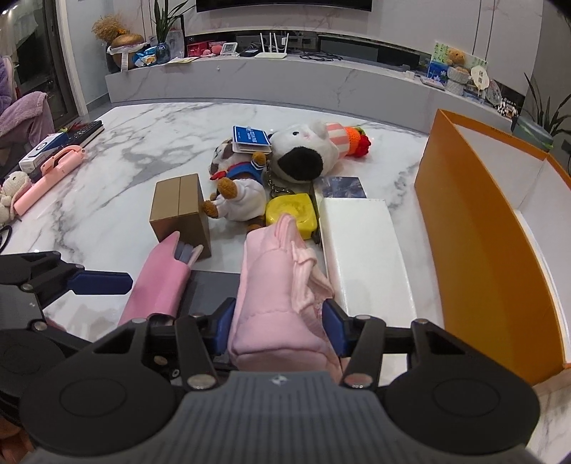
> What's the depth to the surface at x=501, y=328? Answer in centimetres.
12.1
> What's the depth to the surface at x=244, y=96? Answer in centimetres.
161.4
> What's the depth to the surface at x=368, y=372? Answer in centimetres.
6.0
